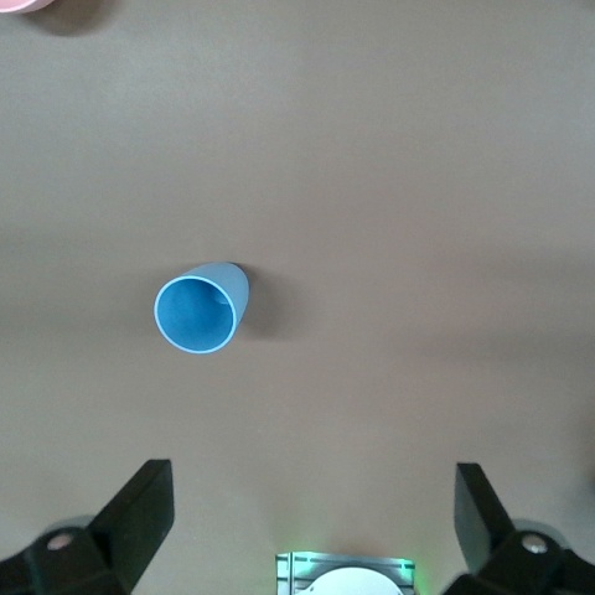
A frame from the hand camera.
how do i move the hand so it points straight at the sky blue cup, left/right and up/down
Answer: 14.9 cm left and 1.0 cm up
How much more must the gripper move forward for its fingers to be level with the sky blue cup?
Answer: Approx. 36.1 cm
